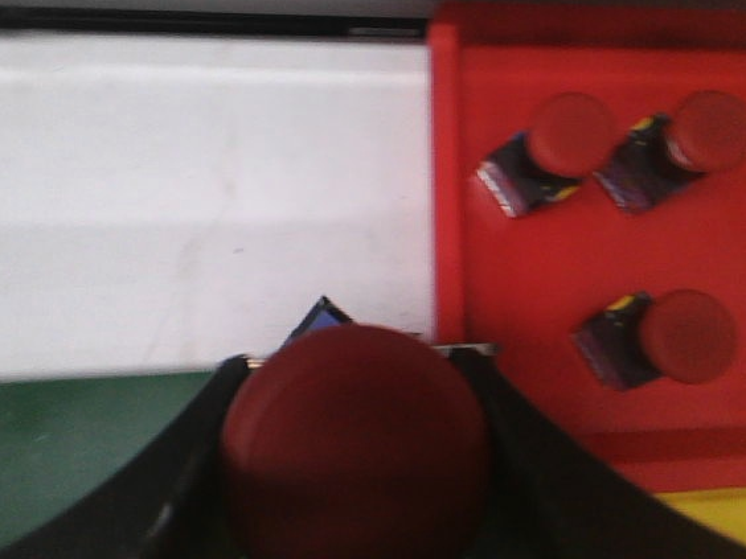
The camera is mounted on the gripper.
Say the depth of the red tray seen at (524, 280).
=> 34 cm
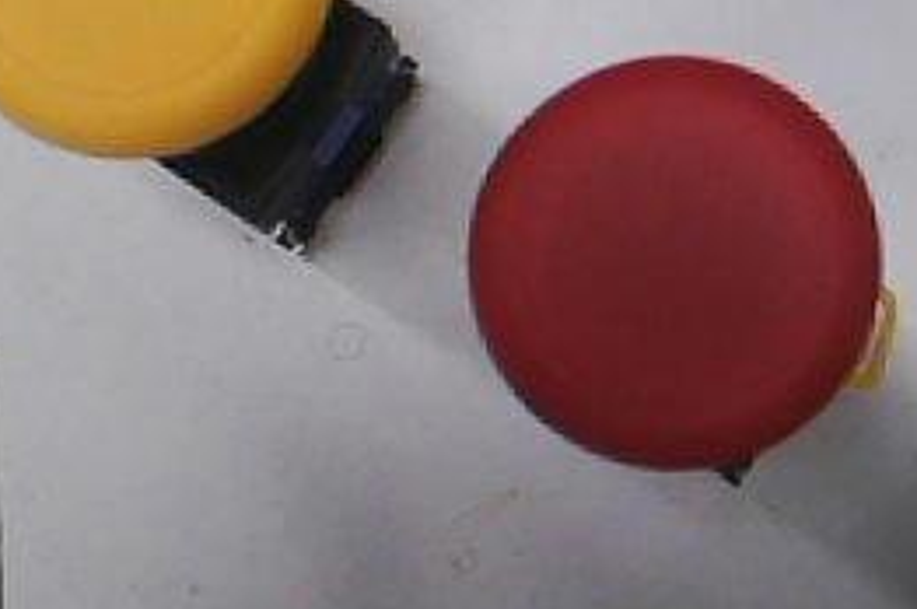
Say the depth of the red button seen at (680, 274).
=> 16 cm
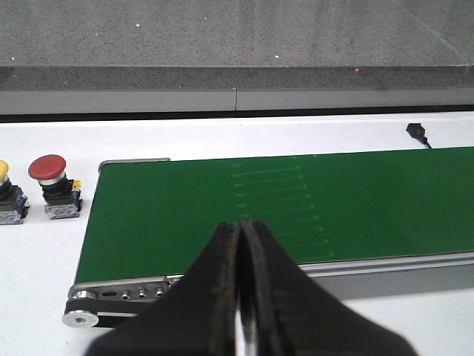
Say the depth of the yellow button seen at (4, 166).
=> 40 cm
